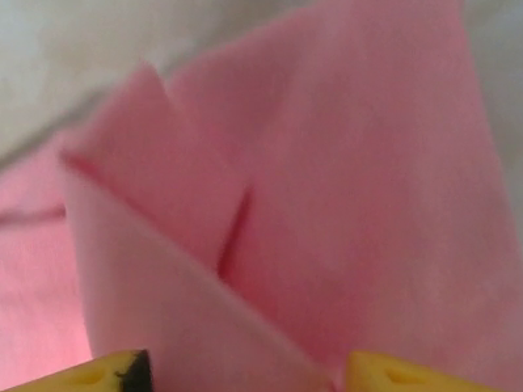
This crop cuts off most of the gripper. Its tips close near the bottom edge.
Along the gripper's pointing direction, the pink t-shirt at x=349, y=202 lies ahead of the fingertips by 0.04m.
To line up with the pink t-shirt at x=349, y=202, the gripper must shift right.
To line up on the pink t-shirt at x=349, y=202, the camera view shows the gripper should go up.
